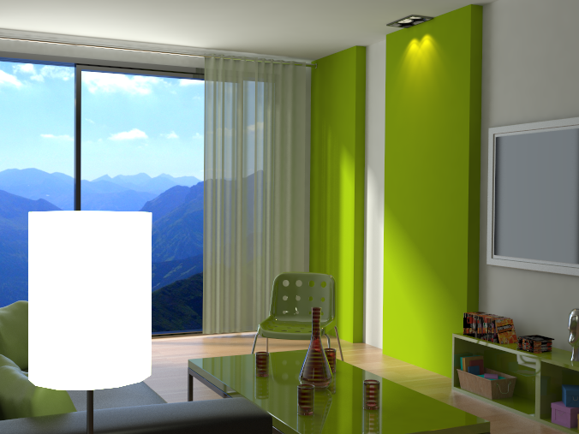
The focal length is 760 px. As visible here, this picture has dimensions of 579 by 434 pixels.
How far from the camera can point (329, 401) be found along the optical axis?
3511mm

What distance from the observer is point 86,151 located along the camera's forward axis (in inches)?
498

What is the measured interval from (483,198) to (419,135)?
804mm

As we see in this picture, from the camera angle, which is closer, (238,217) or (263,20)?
(263,20)

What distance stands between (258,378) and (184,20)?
3076mm

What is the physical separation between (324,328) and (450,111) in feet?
5.98

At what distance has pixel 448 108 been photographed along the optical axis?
17.9 ft

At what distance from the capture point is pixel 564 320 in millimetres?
4585

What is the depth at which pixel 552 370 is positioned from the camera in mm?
4415

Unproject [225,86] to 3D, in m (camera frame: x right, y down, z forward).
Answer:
(-0.59, -1.20, 7.03)

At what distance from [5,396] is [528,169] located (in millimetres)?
3500

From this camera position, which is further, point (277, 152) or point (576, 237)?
point (277, 152)

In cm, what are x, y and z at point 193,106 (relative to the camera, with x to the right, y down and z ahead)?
(-163, -189, 1297)

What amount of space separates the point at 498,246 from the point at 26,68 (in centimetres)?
949

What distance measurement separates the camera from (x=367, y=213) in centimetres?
672

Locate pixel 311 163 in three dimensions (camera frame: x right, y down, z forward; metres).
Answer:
(0.22, -0.53, 7.50)

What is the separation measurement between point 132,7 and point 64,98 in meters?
7.56

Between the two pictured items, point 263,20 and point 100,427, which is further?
point 263,20

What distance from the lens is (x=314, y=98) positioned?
7425 millimetres

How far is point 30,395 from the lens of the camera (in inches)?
90.6

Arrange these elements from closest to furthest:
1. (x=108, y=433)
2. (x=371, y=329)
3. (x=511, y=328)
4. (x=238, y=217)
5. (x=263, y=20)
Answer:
(x=108, y=433), (x=511, y=328), (x=263, y=20), (x=371, y=329), (x=238, y=217)

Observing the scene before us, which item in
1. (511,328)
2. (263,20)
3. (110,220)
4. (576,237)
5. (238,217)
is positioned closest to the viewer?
(110,220)

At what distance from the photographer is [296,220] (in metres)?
7.34
